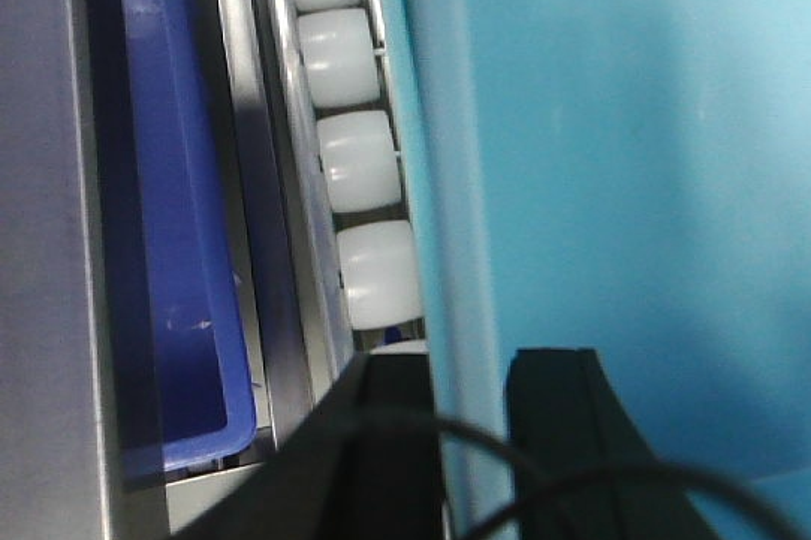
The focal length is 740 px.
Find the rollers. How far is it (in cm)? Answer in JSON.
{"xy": [359, 162], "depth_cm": 22.8}
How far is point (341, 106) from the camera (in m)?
0.239
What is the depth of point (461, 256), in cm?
17.4
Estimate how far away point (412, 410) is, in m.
0.096
